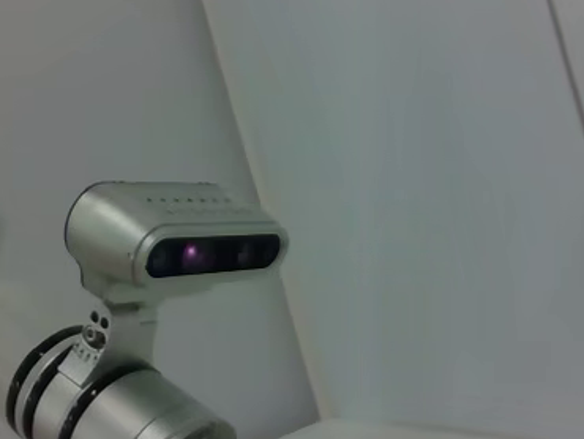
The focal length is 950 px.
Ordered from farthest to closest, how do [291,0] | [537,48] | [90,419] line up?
[291,0] > [537,48] > [90,419]

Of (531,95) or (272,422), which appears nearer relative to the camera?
(531,95)

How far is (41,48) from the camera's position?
0.806 metres

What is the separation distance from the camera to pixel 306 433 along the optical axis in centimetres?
84.4

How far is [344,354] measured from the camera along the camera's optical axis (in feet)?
2.772

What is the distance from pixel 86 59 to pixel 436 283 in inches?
14.04

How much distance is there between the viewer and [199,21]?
888 millimetres

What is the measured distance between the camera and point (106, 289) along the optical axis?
39.5 cm

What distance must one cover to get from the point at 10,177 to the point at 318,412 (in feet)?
1.172

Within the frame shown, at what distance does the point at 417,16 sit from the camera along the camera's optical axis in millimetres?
678

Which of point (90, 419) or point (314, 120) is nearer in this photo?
point (90, 419)

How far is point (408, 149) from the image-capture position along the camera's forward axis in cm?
71.4

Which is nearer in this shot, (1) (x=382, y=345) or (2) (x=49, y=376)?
(2) (x=49, y=376)

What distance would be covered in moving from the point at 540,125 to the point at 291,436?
38.6cm

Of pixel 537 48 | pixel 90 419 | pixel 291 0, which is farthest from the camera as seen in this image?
pixel 291 0

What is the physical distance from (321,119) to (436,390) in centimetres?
23.8

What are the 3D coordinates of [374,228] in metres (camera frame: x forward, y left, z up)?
(0.768, -0.066, -0.007)

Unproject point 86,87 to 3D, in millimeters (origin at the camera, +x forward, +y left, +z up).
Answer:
(824, 178, 114)

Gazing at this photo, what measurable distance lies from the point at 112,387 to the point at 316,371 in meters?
0.507

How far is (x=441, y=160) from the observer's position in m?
0.689

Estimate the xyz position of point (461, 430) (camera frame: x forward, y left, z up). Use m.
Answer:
(0.739, -0.131, -0.163)

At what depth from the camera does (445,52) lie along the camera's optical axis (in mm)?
663

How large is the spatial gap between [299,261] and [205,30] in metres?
0.230
